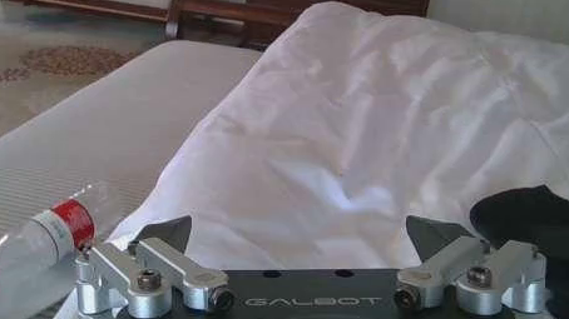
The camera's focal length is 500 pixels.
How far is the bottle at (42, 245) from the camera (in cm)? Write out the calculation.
True size ≈ 6.1 cm
Endpoints: (28, 220), (53, 264)
Size in pixels = √((53 − 28)² + (264 − 220)²) = 51 px
Depth = focal length × true size / size in pixels = 500 × 6.1 / 51 = 59.8 cm
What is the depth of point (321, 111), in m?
0.69
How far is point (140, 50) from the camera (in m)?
3.06
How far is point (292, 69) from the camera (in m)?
0.88
